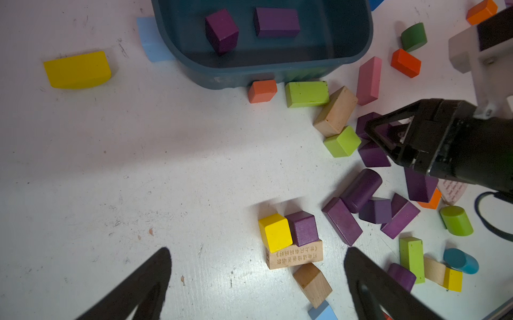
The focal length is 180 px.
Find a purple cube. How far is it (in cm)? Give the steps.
Pixel: (221, 28)
Opposite edges: (208, 40), (235, 23)
Apparent size = √((235 − 208)² + (40 − 23)²) = 32 px
Physical size ≈ 3.7 cm
Depth = focal length × physical size ÷ apparent size = 180 × 3.7 ÷ 32 = 20.8 cm
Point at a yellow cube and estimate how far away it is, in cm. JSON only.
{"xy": [275, 230], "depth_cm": 20.5}
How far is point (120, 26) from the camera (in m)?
0.206
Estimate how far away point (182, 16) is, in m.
0.222
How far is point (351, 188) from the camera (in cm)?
24.9
